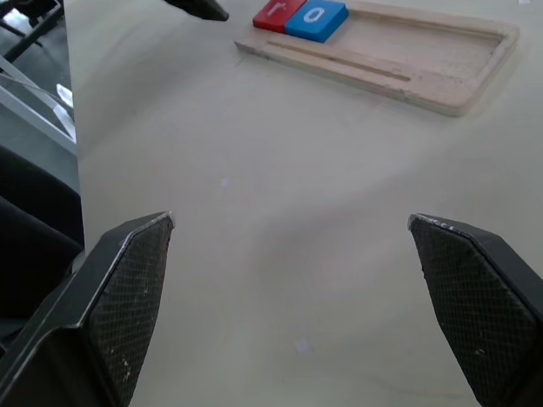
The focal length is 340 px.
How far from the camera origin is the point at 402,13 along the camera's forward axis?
0.204 meters

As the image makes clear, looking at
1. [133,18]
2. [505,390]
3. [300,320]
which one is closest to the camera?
[505,390]

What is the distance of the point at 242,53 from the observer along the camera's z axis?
0.254 meters

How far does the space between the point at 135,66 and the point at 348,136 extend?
0.225m

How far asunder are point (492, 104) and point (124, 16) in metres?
0.373

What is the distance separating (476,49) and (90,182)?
262 mm

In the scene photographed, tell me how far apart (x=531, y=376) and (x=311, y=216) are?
0.110m

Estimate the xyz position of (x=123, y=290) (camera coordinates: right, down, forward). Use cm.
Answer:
(-2.9, 1.7, 6.6)

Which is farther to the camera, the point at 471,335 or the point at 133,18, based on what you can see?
the point at 133,18

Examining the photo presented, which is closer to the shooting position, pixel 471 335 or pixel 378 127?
pixel 471 335

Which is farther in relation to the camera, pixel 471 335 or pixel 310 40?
pixel 310 40

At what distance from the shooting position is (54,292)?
60 millimetres

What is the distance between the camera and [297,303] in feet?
0.480

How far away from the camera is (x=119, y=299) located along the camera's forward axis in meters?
0.065

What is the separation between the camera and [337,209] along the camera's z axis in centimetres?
16.0

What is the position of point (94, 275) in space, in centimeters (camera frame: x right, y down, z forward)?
(-3.3, 1.3, 6.3)

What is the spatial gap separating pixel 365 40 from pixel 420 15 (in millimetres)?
32

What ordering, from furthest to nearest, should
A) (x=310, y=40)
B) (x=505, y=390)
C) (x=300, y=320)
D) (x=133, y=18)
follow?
(x=133, y=18) > (x=310, y=40) > (x=300, y=320) > (x=505, y=390)

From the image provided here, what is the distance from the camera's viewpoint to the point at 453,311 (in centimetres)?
7.9

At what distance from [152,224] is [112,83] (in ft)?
0.914

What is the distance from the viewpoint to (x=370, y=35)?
0.212m

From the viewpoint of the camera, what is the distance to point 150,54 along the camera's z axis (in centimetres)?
30.5

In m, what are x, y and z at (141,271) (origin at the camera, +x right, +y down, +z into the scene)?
(-0.029, 0.015, 0.075)
